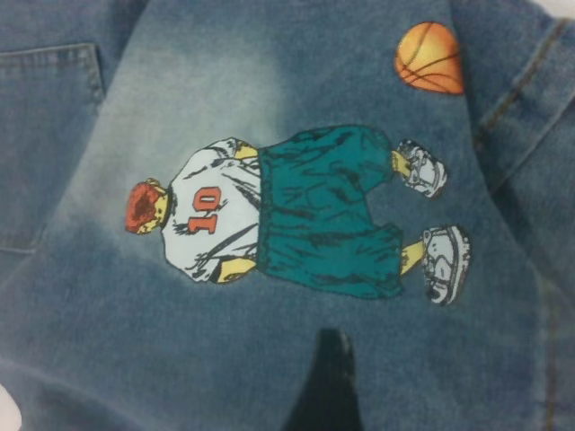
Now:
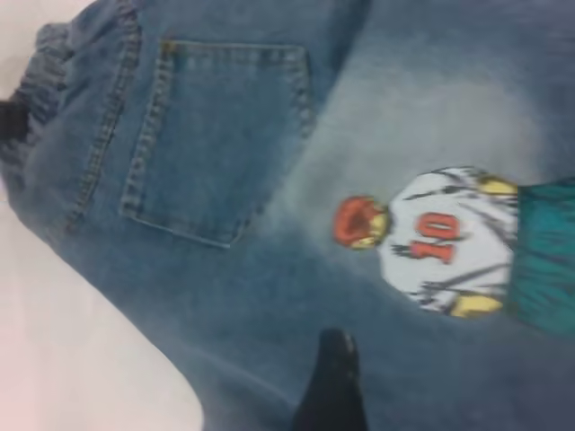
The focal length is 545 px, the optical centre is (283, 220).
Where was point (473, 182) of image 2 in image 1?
[232, 151]
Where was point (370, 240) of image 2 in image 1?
[154, 223]
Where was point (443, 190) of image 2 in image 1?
[212, 164]
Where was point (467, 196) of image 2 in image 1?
[227, 165]
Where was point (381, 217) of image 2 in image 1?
[163, 199]
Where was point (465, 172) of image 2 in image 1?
[228, 144]
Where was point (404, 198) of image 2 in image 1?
[184, 178]
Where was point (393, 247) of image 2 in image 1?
[175, 227]
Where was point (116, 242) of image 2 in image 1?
out of view
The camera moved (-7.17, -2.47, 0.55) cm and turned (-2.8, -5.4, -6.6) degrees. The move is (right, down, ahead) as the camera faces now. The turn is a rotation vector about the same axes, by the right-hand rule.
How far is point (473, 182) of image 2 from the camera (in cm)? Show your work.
In image 1: (232, 151)
Lens distortion: small
Without the rotation = (232, 151) rotated by (2.8, 5.4, 6.6) degrees = (293, 122)
Parallax in x = 293 - 473 = -180 px
Pixels from centre = 293 - 283 = 10 px
Depth = (focal length * move right - pixels from centre * move ahead) / parallax = (545 * (-7.17) - 10 * 0.55) / (-180) = (-3907.65 - 5.5) / (-180) = -3913.15 / (-180) = 21.7 cm
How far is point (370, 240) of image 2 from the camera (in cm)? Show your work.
In image 1: (154, 223)
Lens distortion: small
Without the rotation = (154, 223) rotated by (2.8, 5.4, 6.6) degrees = (209, 185)
Parallax in x = 209 - 370 = -161 px
Pixels from centre = 209 - 283 = -74 px
Depth = (focal length * move right - pixels from centre * move ahead) / parallax = (545 * (-7.17) - (-74) * 0.55) / (-161) = (-3907.65 - (-40.7)) / (-161) = -3866.95 / (-161) = 24.0 cm
